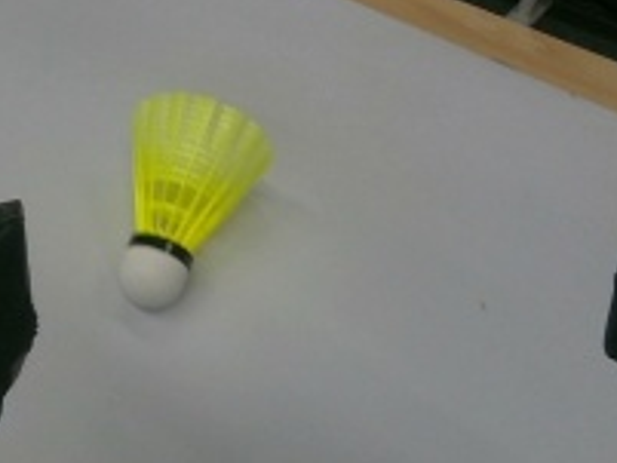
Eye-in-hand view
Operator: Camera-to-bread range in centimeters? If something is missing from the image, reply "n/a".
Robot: n/a
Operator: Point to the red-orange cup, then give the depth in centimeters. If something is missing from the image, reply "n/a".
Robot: n/a
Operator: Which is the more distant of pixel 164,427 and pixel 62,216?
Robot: Pixel 62,216.
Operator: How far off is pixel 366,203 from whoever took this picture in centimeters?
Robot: 32.3 cm.
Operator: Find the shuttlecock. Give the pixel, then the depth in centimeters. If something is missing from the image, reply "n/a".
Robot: 191,185, 26.1 cm
